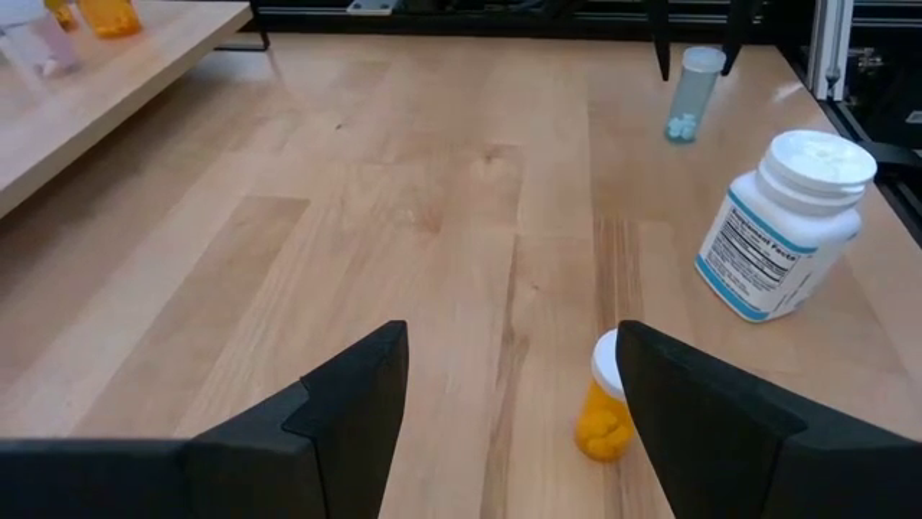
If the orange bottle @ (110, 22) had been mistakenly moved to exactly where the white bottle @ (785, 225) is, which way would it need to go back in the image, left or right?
left
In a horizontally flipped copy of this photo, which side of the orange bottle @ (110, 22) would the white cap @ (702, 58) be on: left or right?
left
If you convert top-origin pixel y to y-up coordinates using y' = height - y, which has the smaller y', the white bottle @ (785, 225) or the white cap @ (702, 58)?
the white bottle
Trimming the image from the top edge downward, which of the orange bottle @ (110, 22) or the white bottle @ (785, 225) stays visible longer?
the white bottle
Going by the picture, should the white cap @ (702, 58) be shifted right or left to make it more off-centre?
right
